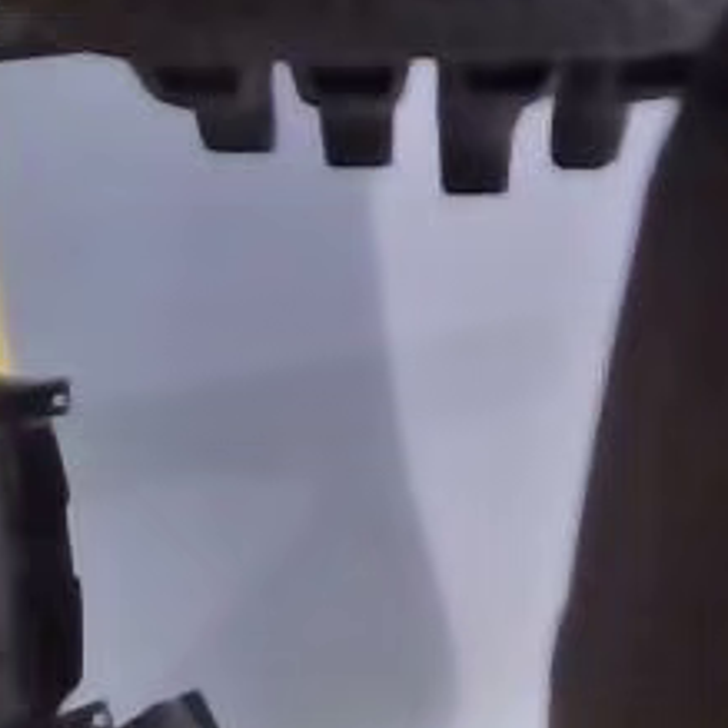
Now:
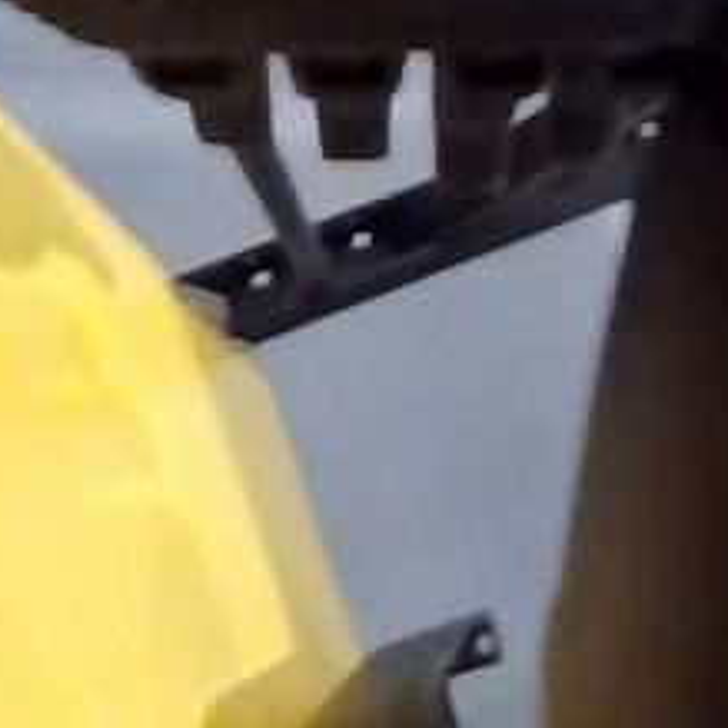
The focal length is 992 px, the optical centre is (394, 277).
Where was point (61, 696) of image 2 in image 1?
out of view
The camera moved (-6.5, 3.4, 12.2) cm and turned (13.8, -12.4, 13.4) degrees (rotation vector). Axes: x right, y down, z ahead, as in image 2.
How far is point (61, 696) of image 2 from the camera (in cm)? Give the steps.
Same point in image 1: out of view, so can't triangulate
Depth ≈ 13.1 cm
